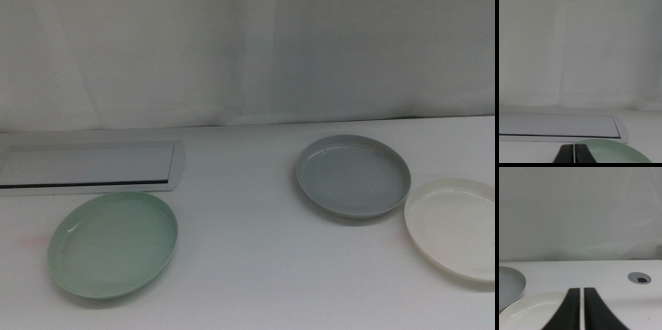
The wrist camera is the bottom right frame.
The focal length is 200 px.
Prompt: How far are you from the cream white bowl located at [532, 312]? Measure from the fingertips.
Response: 29.4 centimeters

